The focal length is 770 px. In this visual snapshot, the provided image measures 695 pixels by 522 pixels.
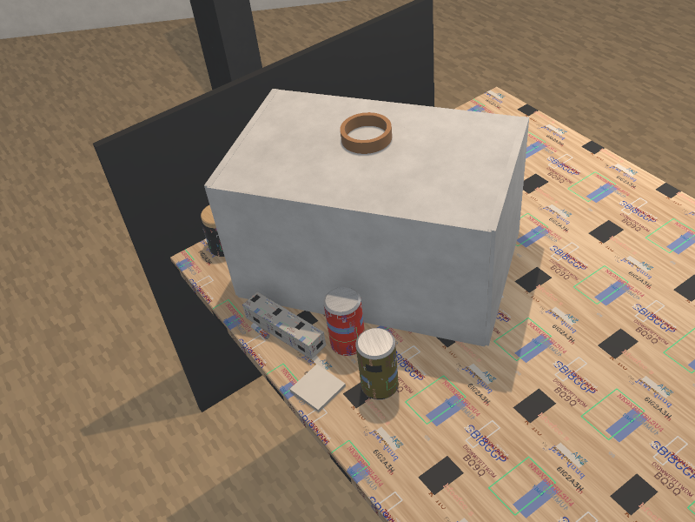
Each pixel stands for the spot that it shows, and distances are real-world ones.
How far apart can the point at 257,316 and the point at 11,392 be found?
148.2 centimetres

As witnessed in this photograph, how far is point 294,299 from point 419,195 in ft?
1.17

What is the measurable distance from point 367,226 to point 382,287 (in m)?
0.14

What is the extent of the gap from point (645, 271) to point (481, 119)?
1.442 feet

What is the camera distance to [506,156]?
131.9 cm

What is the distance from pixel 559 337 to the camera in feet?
4.56

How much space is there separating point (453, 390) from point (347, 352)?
0.664 feet

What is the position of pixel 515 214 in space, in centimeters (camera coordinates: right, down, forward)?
(31.9, -8.8, 145.4)

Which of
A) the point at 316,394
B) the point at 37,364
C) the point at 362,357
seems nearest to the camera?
the point at 362,357

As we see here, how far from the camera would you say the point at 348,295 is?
52.94 inches

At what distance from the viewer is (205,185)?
4.389 feet

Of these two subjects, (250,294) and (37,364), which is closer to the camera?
(250,294)

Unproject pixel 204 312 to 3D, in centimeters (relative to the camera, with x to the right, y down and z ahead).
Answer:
(-40.6, 14.7, 217.7)

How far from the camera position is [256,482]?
7.302ft

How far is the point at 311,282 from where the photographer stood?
142.4 centimetres

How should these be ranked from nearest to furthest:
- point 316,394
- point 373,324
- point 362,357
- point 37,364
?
point 362,357
point 316,394
point 373,324
point 37,364

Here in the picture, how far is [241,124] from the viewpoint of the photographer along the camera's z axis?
189.1 centimetres

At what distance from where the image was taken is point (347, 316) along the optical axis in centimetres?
132.4

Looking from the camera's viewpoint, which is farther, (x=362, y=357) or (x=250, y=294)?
(x=250, y=294)

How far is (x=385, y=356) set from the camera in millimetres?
1247

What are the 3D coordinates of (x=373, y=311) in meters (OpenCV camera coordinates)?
(0.048, 0.095, 1.426)

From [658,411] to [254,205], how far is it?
75.7 centimetres
